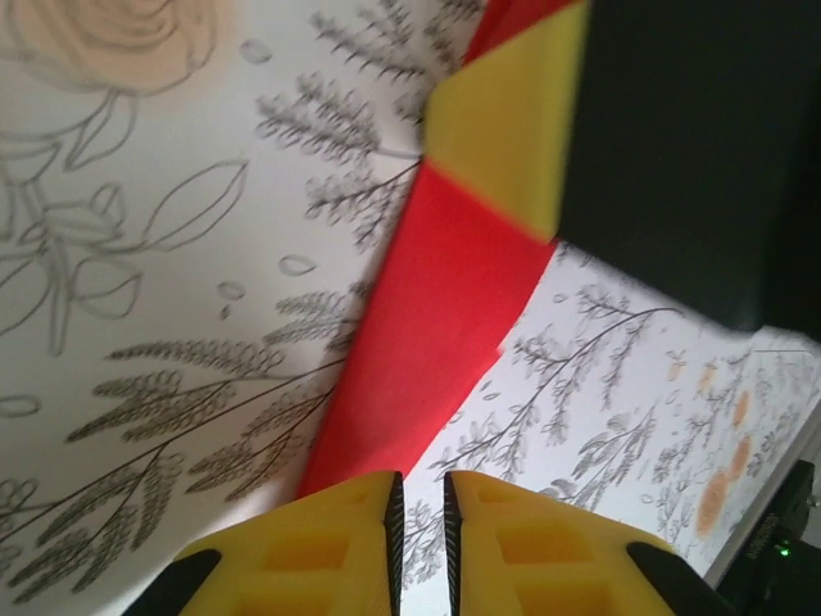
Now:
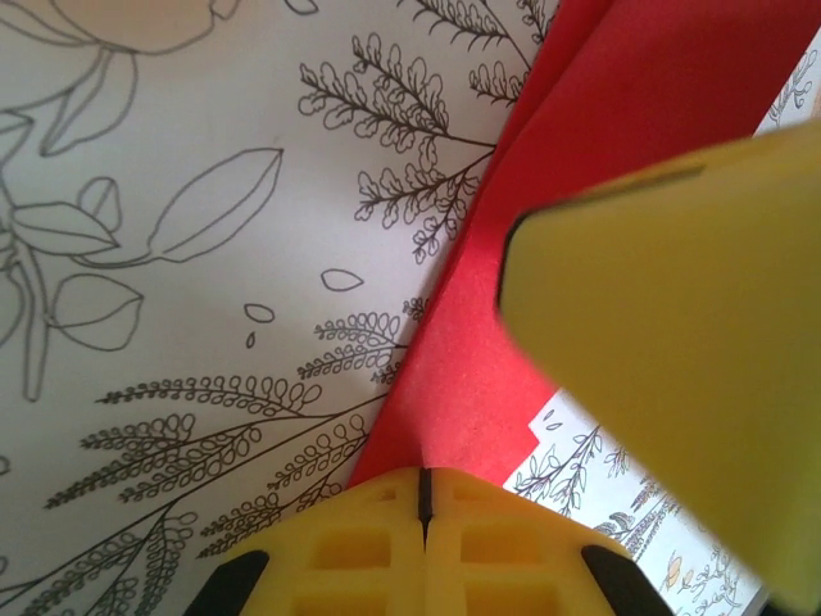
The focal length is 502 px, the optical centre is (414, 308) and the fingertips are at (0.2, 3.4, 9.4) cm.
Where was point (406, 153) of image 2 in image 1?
[344, 165]
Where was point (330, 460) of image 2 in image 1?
[293, 415]
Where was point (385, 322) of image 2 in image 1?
[334, 301]
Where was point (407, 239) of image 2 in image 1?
[349, 233]
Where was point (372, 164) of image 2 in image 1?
[317, 175]
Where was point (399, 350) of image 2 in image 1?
[348, 324]
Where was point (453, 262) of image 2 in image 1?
[391, 252]
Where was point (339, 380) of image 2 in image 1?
[297, 348]
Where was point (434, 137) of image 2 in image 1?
[367, 153]
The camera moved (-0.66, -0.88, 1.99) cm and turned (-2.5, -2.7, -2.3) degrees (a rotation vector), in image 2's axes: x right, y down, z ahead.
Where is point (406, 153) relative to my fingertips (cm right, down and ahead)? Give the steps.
Match in image 1: (344, 165)
Lens distortion: small
With the camera's turn undone = (344, 165) rotated by (2.5, 2.7, 2.3) degrees = (373, 140)
Parallax in x = 373 - 406 = -33 px
Pixels from centre = 373 - 414 = -41 px
Depth = (focal length * move right - pixels from centre * move ahead) / parallax = (502 * (-0.66) - (-41) * 1.99) / (-33) = (-331.32 - (-81.59)) / (-33) = -249.73 / (-33) = 7.6 cm
Right of the camera = (x - centre x) * depth / focal length = (406 - 414) * 7.6 / 502 = -0.1 cm
Down from the camera = (y - centre y) * depth / focal length = (153 - 308) * 7.6 / 502 = -2.3 cm
From the fingertips = (right, down, depth) - fingertips = (-0.1, -2.3, 7.6) - (0.2, 3.4, 9.4) = (-0.3, -5.7, -1.8) cm
Between the fingers? no
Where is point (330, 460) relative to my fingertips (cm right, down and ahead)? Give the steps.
Match in image 1: (293, 415)
Lens distortion: small
With the camera's turn undone = (293, 415) rotated by (2.5, 2.7, 2.3) degrees = (315, 387)
Parallax in y = 387 - 460 = -73 px
Pixels from centre = 387 - 308 = 79 px
Depth = (focal length * move down - pixels from centre * move ahead) / parallax = (502 * (-0.88) - 79 * 1.99) / (-73) = (-441.76 - 157.21) / (-73) = -598.97 / (-73) = 8.2 cm
Right of the camera = (x - centre x) * depth / focal length = (330 - 414) * 8.2 / 502 = -1.4 cm
Down from the camera = (y - centre y) * depth / focal length = (460 - 308) * 8.2 / 502 = 2.5 cm
From the fingertips = (right, down, depth) - fingertips = (-1.4, 2.5, 8.2) - (0.2, 3.4, 9.4) = (-1.6, -0.9, -1.2) cm
Between the fingers? maybe
